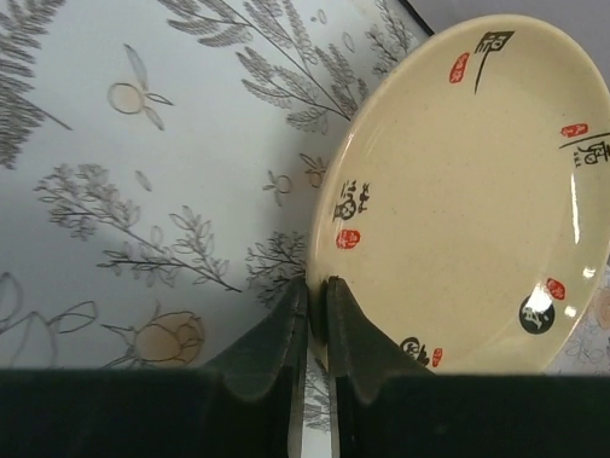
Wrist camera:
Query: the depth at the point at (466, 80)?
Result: 6.1 in.
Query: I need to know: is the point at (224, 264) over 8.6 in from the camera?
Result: No.
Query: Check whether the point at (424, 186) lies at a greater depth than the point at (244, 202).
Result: Yes.
